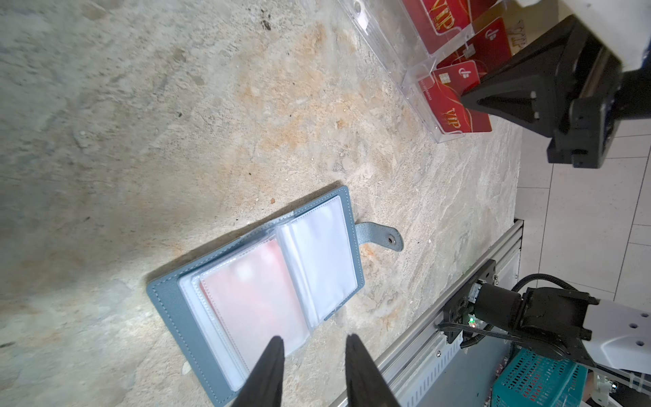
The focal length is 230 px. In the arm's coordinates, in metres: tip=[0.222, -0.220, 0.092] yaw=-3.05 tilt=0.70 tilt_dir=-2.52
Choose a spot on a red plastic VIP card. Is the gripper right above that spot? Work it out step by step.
Red plastic VIP card: pixel (448, 81)
Where the gripper would land: (247, 286)
Gap right in the image ≈ 0.204 m
Gap up in the image ≈ 0.160 m
Image right, in the arm's axes = (cos(yaw), sin(yaw)) = (cos(-3.05), sin(-3.05)) = (-0.996, -0.091)
Image up, in the arm's axes = (-sin(yaw), cos(yaw)) = (0.091, -0.996)
Move = gap right · image right + gap up · image up = 0.204 · (-0.996, -0.091) + 0.160 · (0.091, -0.996) = (-0.189, -0.178) m
Target = tip + move = (0.222, -0.220) + (-0.189, -0.178) = (0.033, -0.398) m
Distance to move = √((-0.189)² + (-0.178)²) = 0.260 m
Lined up (within 0.02 m)? 0.260 ≥ 0.02, so no
